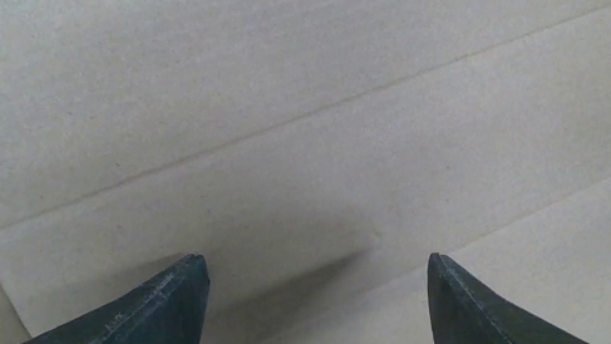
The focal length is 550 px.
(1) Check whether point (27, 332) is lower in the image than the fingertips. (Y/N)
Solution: Y
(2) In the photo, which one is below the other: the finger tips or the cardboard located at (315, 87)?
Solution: the finger tips
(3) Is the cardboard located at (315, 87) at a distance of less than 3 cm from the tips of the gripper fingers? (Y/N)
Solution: N
